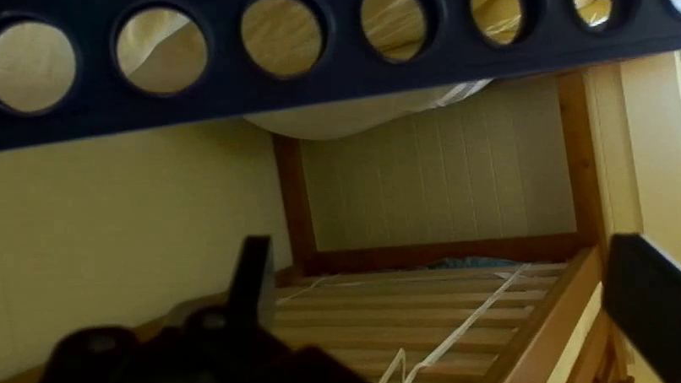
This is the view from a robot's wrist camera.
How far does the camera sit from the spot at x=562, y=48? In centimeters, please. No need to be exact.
Its depth is about 19 centimeters.
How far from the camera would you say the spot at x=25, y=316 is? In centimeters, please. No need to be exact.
Somewhere near 142 centimeters.
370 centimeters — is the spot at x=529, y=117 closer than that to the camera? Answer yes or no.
yes
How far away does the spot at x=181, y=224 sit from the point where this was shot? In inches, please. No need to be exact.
About 76 inches.
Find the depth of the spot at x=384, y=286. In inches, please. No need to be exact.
68 inches from the camera.
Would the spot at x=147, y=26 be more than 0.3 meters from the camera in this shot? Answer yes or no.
yes
